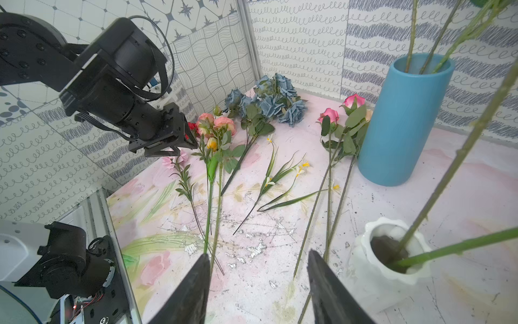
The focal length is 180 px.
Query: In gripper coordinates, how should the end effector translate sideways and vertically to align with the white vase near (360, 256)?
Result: Shift 99 mm right and 68 mm down.
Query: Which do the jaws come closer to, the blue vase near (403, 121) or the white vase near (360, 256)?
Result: That's the white vase.
